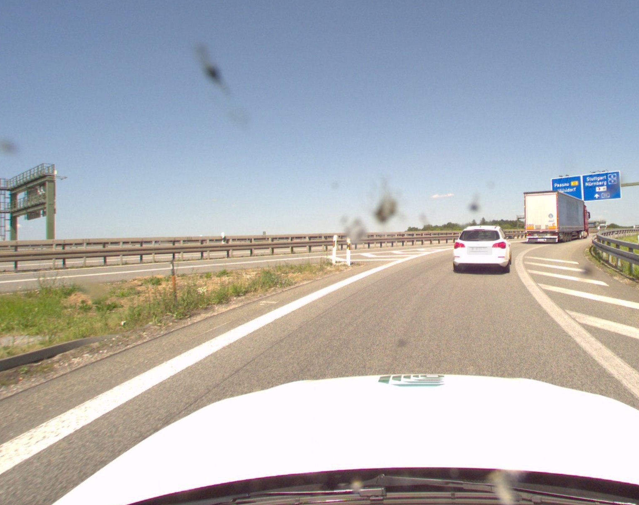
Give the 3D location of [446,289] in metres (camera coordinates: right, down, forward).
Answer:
(2.99, 0.87, 9.10)

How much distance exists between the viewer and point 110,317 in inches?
306

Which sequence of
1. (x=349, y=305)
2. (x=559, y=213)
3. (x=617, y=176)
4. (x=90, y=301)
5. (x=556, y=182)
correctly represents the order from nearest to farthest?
(x=349, y=305)
(x=90, y=301)
(x=559, y=213)
(x=617, y=176)
(x=556, y=182)

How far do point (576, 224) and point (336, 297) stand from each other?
33.6 meters

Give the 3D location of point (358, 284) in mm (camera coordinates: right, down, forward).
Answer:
(1046, 793, 10249)

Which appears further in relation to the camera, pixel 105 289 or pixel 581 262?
pixel 581 262

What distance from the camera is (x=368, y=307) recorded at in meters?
7.44

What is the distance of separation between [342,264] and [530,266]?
6.77 m

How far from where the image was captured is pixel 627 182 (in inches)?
1951

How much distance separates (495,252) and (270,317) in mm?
7087

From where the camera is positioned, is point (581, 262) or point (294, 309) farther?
point (581, 262)

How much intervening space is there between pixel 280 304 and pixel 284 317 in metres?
1.13

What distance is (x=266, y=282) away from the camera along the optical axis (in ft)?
34.7

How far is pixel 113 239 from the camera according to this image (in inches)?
756

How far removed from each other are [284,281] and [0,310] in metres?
5.08

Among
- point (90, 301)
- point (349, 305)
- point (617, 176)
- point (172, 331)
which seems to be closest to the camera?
point (172, 331)

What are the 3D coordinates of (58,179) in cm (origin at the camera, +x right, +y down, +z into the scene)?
(-2954, -869, 5457)

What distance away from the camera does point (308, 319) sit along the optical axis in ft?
22.0

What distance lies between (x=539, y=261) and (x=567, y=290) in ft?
24.3

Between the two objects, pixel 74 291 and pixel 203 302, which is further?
pixel 74 291

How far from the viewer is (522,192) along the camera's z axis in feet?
93.6

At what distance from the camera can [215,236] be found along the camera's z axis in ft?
72.0

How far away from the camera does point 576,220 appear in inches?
1297
